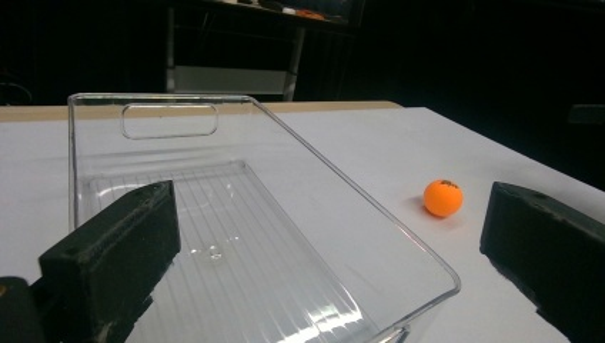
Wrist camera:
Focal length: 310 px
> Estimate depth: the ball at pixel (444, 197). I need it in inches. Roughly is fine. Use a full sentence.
In this image, the depth of the ball at pixel (444, 197) is roughly 13 inches.
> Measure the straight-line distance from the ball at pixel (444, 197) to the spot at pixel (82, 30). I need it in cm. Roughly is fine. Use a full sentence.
The vector from the ball at pixel (444, 197) to the spot at pixel (82, 30) has a length of 137 centimeters.
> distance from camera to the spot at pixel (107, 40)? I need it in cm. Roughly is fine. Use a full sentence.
Along the camera's viewing axis, the spot at pixel (107, 40) is 115 centimeters out.
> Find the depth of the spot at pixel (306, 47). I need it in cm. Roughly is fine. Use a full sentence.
Seen from the camera, the spot at pixel (306, 47) lies at a depth of 199 centimeters.
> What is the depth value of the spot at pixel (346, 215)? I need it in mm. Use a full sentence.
The estimated depth of the spot at pixel (346, 215) from the camera is 229 millimeters.
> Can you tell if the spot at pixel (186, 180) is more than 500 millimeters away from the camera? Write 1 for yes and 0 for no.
0
